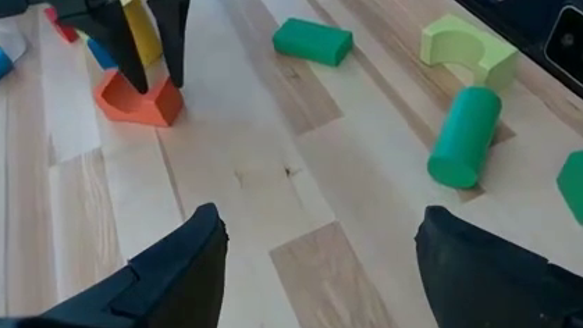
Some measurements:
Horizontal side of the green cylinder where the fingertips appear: left
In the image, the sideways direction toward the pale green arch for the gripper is right.
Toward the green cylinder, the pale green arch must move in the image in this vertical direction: down.
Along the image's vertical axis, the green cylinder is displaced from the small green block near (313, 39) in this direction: down.
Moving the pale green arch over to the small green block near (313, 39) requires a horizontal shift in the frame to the left.
